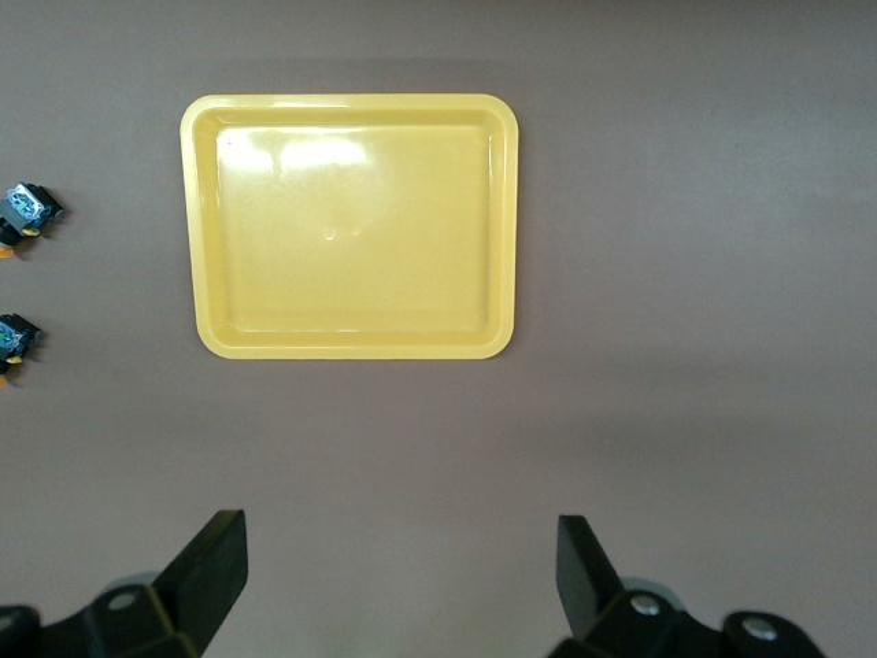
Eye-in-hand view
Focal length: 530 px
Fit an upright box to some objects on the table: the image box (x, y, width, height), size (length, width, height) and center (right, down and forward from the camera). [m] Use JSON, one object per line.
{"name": "yellow plastic tray", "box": [181, 95, 337, 264], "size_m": [0.335, 0.266, 0.024], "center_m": [-0.090, -0.102, 0.557]}

